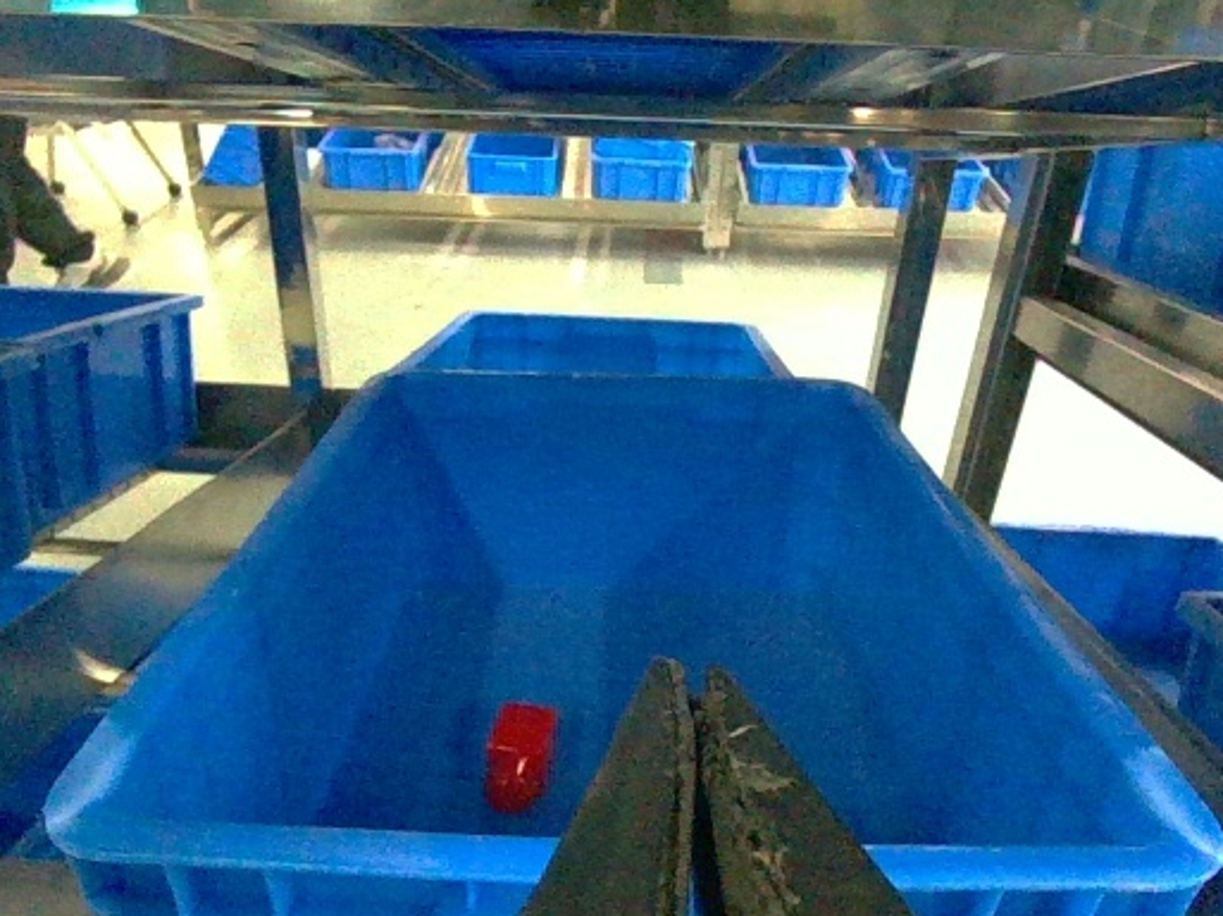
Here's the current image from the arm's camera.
[request] Which side of centre would the dark blue ribbed crate at pixel column 287, row 845 appear on in a copy of this photo wrongly mirrored left-to-right twice, right or left?
[reply] Left
[request] If this photo were rotated 90 degrees clockwise, would the dark blue ribbed crate at pixel column 287, row 845 end up nearer the top or bottom?
[reply] Top
